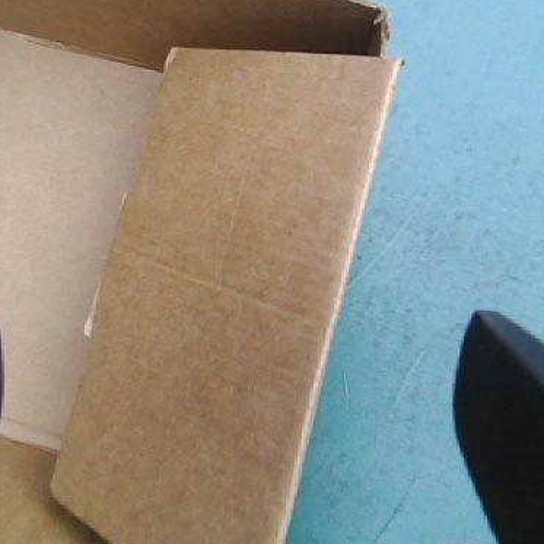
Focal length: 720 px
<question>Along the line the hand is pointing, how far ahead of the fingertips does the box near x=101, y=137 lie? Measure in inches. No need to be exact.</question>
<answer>9 inches</answer>
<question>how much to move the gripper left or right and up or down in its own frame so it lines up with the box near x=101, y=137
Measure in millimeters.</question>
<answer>58 millimeters to the left and 32 millimeters down</answer>
